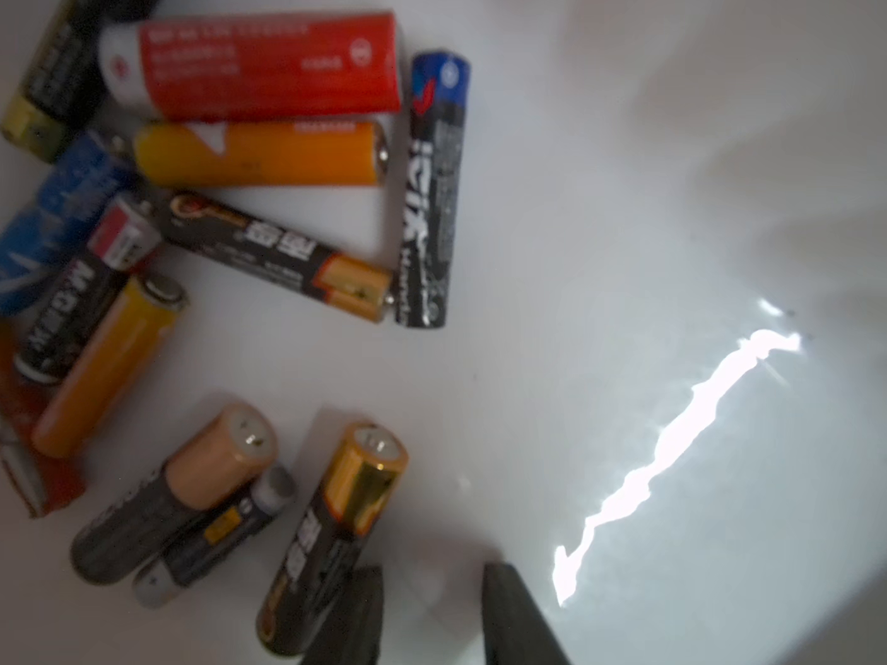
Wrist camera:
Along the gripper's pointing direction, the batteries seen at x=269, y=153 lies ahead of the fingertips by 0.8 inches.
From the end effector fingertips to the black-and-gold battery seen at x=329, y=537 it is 1.1 inches.
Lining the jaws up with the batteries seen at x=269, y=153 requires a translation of 1.1 inches left and 3.3 inches up.
